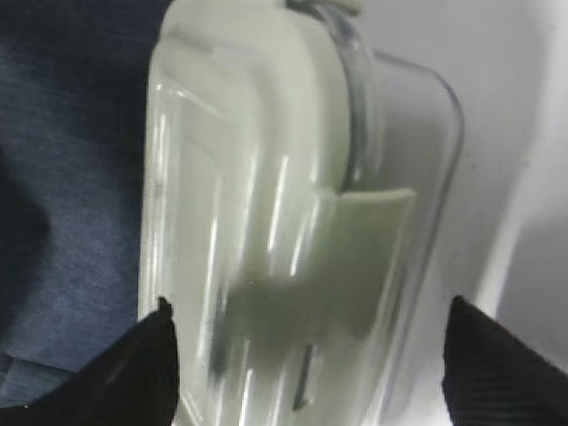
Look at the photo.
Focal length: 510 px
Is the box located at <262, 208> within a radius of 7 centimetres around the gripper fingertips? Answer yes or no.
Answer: Yes.
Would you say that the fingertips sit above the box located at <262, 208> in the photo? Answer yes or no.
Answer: No.
